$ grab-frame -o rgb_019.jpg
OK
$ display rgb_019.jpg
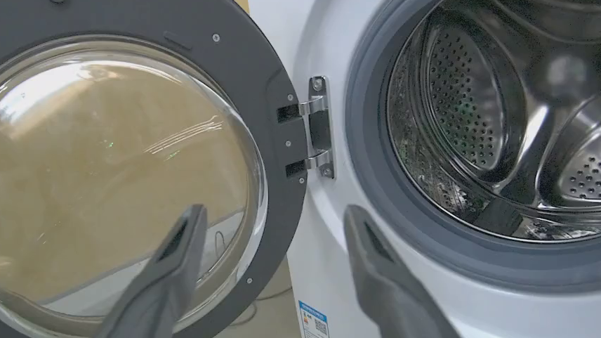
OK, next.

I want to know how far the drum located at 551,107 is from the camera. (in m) About 0.634m.
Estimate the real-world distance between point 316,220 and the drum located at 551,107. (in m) About 0.460m.
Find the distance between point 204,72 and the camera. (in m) About 0.367m.
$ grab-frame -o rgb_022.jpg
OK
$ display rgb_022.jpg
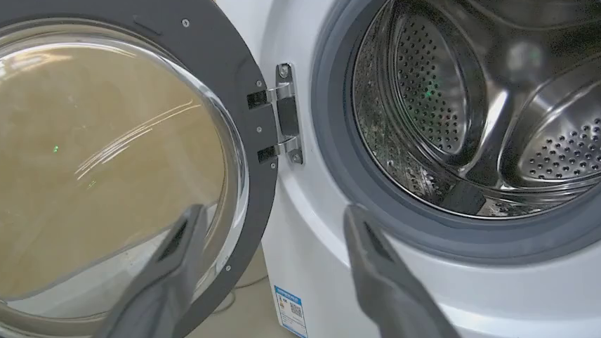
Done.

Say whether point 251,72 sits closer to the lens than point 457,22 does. Yep.
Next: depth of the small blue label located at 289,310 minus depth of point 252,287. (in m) About -0.230m.
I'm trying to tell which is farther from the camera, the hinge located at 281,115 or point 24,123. The hinge located at 281,115.
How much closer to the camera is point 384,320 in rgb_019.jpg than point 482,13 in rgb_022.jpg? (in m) 0.562m.
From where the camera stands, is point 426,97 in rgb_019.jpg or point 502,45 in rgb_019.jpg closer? Point 502,45 in rgb_019.jpg.
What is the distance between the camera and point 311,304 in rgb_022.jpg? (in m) About 0.608m.
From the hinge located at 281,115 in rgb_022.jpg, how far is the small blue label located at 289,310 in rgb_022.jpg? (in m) About 0.401m.
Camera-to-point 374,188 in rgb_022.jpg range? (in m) About 0.487m.
